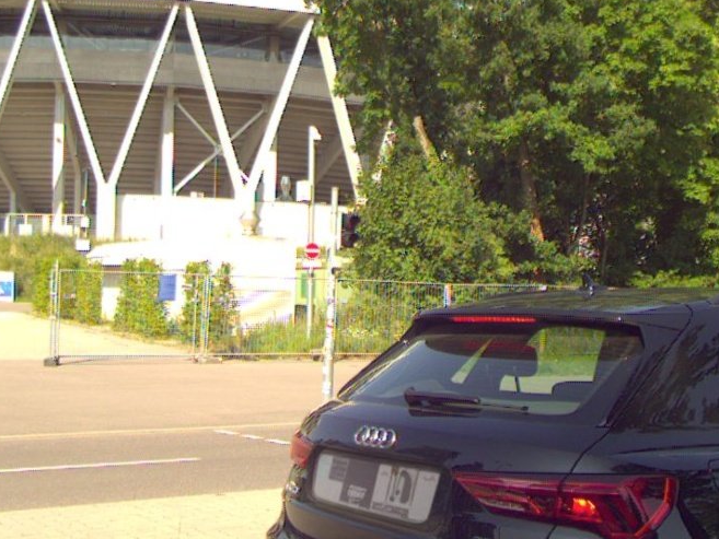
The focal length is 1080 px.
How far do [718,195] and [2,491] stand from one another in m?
34.5

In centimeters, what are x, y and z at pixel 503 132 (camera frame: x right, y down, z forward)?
(411, -377, 3186)

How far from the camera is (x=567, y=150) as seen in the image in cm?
3166

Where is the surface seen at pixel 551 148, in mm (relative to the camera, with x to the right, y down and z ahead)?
(6202, -3798, 36324)

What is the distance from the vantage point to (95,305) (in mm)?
38306

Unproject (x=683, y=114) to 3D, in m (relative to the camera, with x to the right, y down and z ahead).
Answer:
(10.05, -4.66, 35.16)

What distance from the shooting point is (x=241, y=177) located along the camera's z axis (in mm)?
78329

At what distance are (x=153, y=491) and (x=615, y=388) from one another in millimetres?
6169

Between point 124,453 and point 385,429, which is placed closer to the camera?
point 385,429

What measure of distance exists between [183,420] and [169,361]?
8.38 m

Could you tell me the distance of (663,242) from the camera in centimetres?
3918

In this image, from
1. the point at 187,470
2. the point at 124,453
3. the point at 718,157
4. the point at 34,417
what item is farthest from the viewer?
the point at 718,157

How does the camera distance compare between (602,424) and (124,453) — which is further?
(124,453)

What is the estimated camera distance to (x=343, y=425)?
353 centimetres

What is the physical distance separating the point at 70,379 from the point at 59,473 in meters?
9.47

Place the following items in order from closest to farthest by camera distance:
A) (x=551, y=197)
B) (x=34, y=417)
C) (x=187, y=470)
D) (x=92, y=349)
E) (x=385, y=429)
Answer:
(x=385, y=429), (x=187, y=470), (x=34, y=417), (x=92, y=349), (x=551, y=197)

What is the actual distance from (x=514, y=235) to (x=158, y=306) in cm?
1120

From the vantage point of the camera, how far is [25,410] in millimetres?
14768

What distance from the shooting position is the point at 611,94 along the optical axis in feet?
109

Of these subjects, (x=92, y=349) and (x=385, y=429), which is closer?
(x=385, y=429)

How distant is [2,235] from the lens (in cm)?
6674

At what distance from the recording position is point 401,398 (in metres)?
3.43

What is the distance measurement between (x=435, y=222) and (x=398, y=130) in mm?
10023
